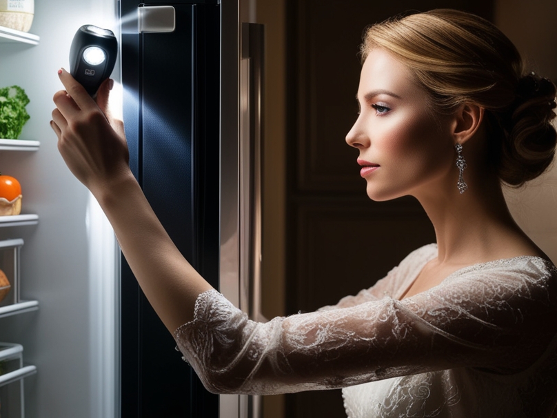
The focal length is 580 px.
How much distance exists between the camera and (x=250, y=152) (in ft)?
2.96

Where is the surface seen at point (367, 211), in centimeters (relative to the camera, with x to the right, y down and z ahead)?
(37, 1, 242)

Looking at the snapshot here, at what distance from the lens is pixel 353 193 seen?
2.43 metres

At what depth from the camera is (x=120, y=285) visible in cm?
92

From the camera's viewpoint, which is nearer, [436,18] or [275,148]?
[436,18]

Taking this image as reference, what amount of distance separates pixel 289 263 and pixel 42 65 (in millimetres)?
1582

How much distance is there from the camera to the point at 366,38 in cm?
105

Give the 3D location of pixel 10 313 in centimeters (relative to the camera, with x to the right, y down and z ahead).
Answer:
(-44, 17, 96)

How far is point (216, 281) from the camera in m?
0.87

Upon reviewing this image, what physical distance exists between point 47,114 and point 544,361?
925 mm

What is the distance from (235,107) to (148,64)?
0.48 ft

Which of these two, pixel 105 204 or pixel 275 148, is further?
pixel 275 148

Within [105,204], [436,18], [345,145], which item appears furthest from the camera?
[345,145]

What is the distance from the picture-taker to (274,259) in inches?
95.6

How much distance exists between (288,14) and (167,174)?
1715 mm

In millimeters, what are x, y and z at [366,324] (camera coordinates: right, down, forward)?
(120, 158, 804)

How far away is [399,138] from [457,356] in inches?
13.7

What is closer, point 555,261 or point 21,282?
point 21,282

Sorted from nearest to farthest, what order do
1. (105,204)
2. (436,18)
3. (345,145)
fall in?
(105,204)
(436,18)
(345,145)

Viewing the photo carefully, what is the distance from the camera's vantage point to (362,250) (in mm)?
2428

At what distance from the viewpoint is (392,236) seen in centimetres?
242

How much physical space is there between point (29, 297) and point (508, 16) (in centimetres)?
212

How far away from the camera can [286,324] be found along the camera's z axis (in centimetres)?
81
